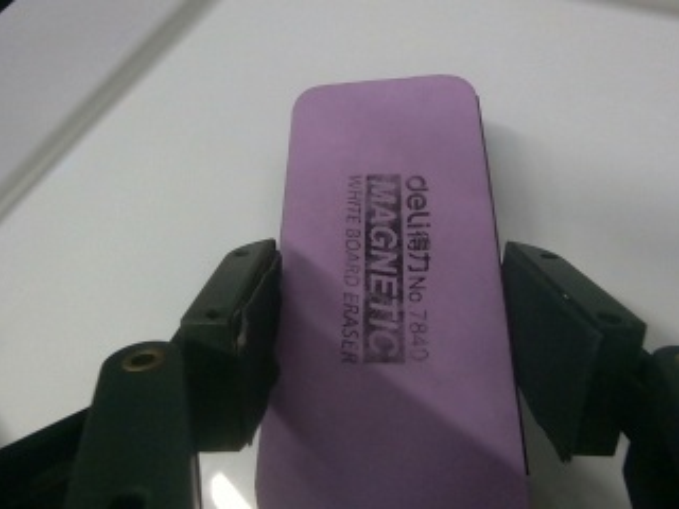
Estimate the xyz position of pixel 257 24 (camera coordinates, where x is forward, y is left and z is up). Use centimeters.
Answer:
(20.7, 3.7, 10.4)

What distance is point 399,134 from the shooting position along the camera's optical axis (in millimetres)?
101

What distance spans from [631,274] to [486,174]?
2.10 inches

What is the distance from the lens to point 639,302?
114mm

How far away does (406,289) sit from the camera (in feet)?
0.28

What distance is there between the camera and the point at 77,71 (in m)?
0.25

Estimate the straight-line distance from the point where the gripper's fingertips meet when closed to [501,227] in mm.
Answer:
45

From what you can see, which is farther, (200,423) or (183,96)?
(183,96)

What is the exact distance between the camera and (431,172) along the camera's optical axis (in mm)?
96

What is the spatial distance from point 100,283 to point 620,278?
0.17 m

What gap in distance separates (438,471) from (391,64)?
145 millimetres

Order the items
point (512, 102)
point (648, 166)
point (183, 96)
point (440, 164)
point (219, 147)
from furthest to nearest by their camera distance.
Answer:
1. point (183, 96)
2. point (219, 147)
3. point (512, 102)
4. point (648, 166)
5. point (440, 164)

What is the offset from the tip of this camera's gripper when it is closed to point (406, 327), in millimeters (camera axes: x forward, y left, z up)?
(-29, -2, -7)

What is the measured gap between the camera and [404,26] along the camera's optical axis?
179mm

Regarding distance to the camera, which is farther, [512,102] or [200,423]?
[512,102]

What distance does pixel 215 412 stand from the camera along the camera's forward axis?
0.237 ft

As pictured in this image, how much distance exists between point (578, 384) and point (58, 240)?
19.0cm

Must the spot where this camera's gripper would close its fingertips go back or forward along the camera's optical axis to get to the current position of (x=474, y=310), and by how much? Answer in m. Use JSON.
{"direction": "back", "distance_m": 0.029}

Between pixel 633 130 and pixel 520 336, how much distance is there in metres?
0.09

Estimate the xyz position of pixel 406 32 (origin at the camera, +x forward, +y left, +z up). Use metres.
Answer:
(0.177, -0.026, 0.086)

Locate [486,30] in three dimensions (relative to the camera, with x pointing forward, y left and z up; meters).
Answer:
(0.166, -0.053, 0.081)

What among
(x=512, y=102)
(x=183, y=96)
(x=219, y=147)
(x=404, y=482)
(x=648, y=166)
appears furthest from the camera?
(x=183, y=96)

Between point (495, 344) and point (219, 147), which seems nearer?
point (495, 344)

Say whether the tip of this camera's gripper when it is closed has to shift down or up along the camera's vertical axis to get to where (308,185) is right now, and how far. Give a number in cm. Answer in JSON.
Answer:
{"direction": "up", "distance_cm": 2.1}

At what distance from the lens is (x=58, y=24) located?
0.28 meters

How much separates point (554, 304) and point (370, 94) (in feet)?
0.21

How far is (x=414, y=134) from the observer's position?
0.10 meters
